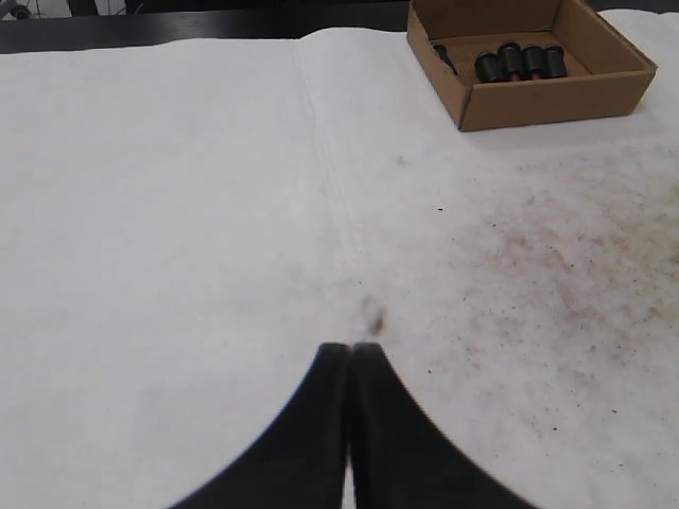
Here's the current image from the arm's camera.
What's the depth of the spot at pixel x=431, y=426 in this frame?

Maybe 8.2cm.

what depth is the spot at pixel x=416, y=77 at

Depth: 46.2cm.

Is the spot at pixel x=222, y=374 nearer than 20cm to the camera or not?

no

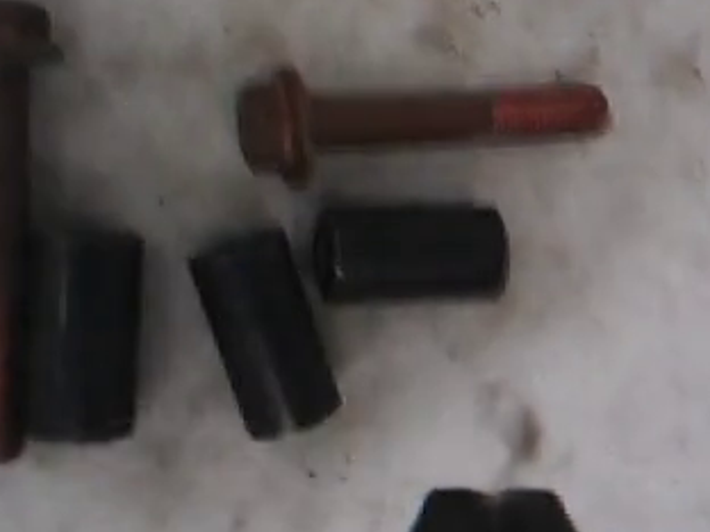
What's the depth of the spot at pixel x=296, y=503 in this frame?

Maybe 21.7cm.

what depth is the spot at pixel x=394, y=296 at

Depth: 20.8cm.

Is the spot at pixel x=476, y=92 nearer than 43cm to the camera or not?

yes

